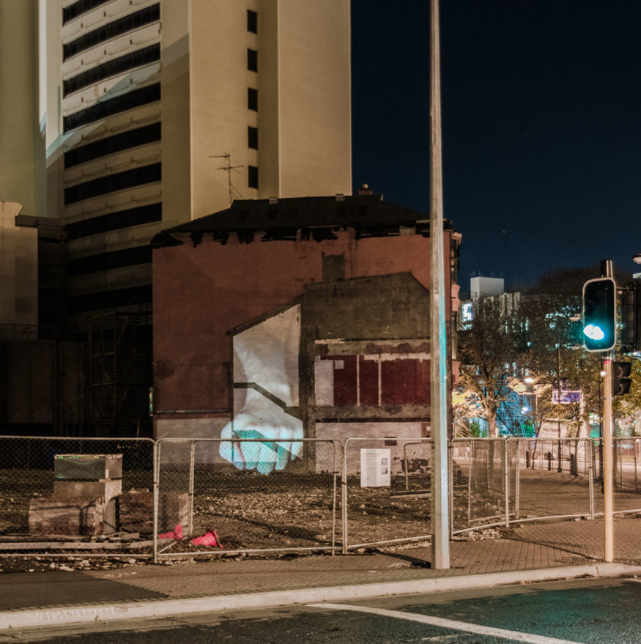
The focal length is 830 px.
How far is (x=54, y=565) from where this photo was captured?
1180cm

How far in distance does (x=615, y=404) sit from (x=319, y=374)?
12.6 metres

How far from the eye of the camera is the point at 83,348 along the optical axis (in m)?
51.7

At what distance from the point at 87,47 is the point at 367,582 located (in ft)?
231

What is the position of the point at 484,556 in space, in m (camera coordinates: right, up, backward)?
(2.50, -3.57, -12.63)

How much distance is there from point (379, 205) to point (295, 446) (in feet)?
38.5

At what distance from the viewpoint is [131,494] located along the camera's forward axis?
13773 millimetres

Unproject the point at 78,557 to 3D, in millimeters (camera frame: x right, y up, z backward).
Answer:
(-3562, -3466, -12180)

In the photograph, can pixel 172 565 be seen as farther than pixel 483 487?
No

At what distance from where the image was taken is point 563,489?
25.3 meters

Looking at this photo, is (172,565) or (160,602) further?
(172,565)

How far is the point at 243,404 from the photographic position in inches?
1396

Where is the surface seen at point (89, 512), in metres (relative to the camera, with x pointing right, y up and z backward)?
(-3.63, -2.99, -13.01)

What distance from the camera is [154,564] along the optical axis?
11.8 meters

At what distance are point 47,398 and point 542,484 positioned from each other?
31.8 metres

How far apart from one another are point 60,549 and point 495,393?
136 ft

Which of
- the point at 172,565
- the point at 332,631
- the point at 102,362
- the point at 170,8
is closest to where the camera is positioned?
the point at 332,631

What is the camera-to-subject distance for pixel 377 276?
115 ft

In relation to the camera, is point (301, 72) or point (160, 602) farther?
point (301, 72)

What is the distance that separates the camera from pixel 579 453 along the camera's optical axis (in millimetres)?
26750

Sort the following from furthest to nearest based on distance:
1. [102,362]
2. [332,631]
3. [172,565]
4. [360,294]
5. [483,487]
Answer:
1. [102,362]
2. [360,294]
3. [483,487]
4. [172,565]
5. [332,631]

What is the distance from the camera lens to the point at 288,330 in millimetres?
35531

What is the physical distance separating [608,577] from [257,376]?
25.3 metres
